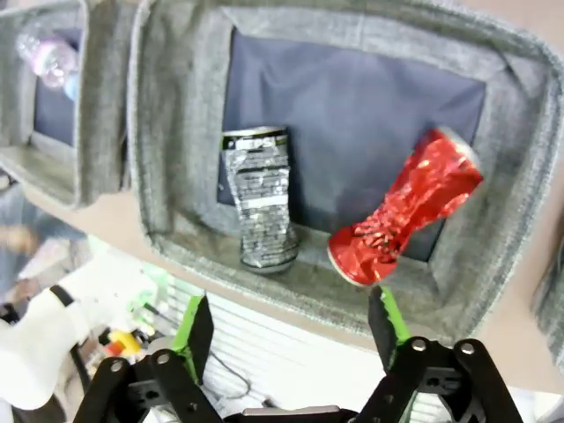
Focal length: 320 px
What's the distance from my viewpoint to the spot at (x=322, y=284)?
I'd estimate 26.9 centimetres.
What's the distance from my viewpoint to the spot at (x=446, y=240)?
I'd estimate 24.1 centimetres.
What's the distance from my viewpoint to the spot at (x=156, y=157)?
I'd estimate 25.3 centimetres.
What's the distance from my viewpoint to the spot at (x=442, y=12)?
I'd estimate 13.5 centimetres.
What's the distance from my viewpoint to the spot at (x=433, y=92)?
I'd estimate 20.6 centimetres.
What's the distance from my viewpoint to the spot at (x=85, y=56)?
I'd estimate 21.4 centimetres.
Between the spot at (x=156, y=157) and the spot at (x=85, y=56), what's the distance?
roughly 11.3 centimetres
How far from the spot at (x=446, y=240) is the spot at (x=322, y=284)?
About 11.1 centimetres apart.
